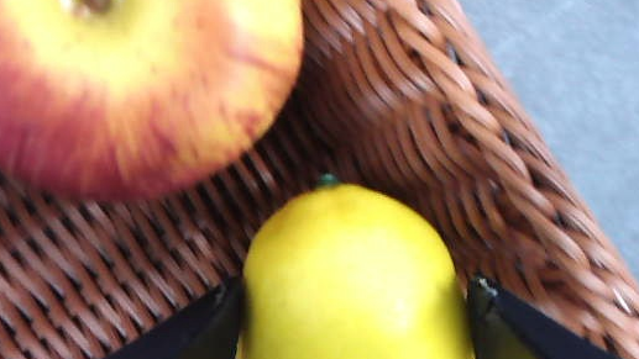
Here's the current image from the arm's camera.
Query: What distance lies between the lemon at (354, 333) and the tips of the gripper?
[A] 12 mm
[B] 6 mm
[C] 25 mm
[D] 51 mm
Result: [C] 25 mm
